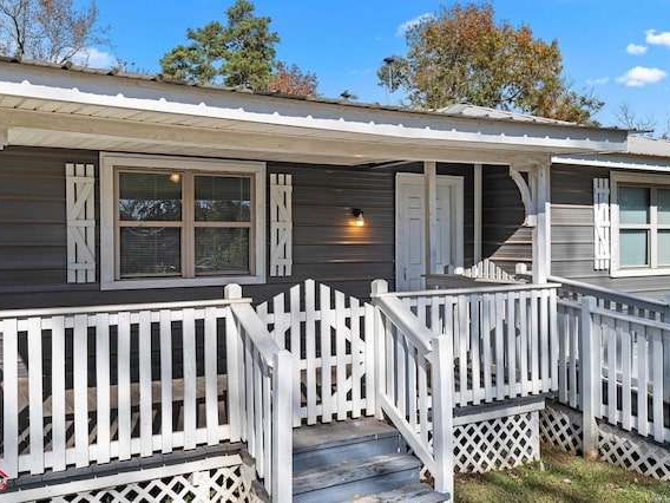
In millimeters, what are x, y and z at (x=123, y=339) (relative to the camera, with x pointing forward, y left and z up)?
(3165, 1221, -507)

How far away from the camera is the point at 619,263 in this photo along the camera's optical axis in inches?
290

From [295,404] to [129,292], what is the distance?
2.30 m

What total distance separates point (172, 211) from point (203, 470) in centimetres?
274

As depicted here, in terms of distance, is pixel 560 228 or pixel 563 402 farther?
pixel 560 228

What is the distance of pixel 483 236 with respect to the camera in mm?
7186

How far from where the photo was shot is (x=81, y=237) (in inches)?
192

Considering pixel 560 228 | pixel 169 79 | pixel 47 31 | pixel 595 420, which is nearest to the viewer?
pixel 169 79

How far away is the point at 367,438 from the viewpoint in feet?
11.9

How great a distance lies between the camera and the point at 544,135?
4471mm

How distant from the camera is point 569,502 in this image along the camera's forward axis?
390 centimetres

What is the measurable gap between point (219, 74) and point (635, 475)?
978 inches

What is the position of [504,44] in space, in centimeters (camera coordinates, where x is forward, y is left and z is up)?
(2111, -643, 787)

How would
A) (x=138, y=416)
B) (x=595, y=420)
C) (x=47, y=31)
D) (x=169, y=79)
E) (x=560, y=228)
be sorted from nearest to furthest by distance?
(x=169, y=79)
(x=138, y=416)
(x=595, y=420)
(x=560, y=228)
(x=47, y=31)

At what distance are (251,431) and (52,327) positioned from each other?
1264mm

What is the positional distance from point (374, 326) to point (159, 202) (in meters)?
2.59

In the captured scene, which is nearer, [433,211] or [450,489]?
[450,489]

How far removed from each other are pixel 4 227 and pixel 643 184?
24.6 ft

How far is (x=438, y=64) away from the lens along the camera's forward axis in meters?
21.9

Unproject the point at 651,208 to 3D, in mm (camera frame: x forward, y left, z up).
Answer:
(7536, -4274, 581)

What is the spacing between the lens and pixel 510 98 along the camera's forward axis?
21652 millimetres

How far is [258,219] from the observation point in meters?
5.71

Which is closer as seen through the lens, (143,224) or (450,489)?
(450,489)
